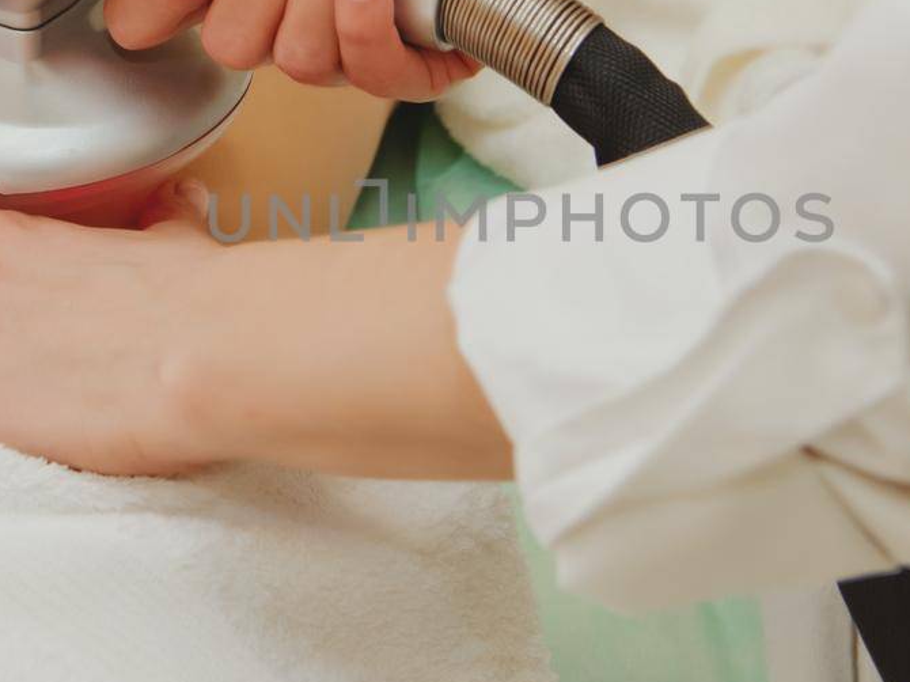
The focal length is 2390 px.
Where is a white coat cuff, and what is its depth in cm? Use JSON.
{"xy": [675, 377], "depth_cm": 58.9}
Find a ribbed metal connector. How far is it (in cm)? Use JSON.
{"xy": [512, 18], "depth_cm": 77.1}
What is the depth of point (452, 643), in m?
0.781
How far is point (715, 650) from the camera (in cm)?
90.4
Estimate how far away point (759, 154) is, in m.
0.606
